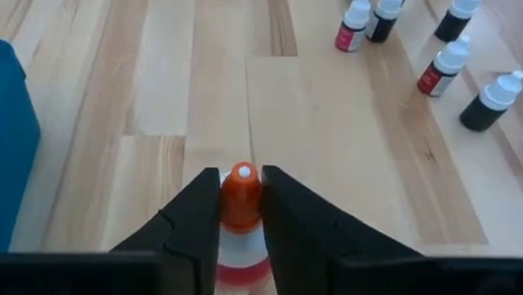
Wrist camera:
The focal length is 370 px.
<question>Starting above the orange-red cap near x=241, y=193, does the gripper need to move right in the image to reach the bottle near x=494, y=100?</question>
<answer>yes</answer>
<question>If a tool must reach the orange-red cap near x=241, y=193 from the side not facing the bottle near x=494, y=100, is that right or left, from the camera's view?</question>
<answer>left</answer>
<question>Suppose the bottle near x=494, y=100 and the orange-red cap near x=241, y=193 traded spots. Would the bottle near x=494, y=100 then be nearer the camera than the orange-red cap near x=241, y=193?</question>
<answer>yes</answer>
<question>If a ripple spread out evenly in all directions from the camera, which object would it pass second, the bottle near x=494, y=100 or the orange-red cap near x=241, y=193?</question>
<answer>the bottle</answer>
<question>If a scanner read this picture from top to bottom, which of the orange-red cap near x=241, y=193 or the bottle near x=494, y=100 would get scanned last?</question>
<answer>the orange-red cap</answer>
